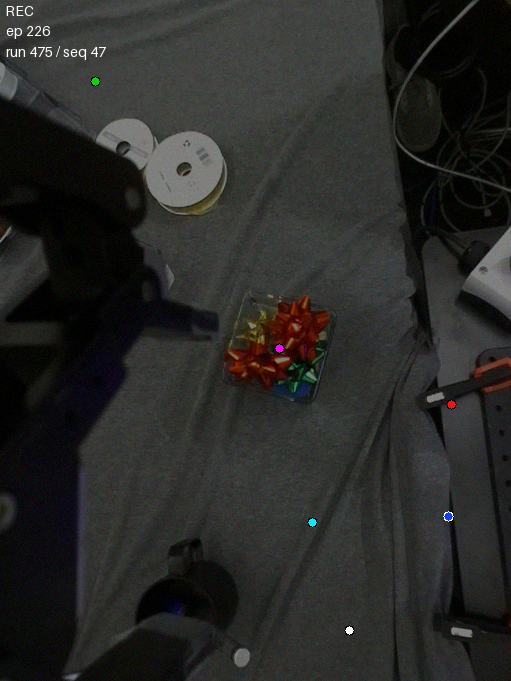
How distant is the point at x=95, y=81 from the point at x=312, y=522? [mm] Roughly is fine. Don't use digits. Six hundred seventy-six millimetres
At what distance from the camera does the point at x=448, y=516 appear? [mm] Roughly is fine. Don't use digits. Five hundred forty-two millimetres
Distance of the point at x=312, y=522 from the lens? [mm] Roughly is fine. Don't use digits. Five hundred seventy-four millimetres
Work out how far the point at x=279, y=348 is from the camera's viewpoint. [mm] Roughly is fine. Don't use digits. Five hundred forty-nine millimetres
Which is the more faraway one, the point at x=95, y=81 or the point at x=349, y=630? The point at x=95, y=81
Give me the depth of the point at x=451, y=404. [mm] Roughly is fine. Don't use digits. Five hundred eighty-four millimetres
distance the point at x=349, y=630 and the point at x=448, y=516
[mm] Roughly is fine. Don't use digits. One hundred sixty-three millimetres
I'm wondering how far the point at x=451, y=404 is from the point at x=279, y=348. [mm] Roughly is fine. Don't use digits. Two hundred ten millimetres
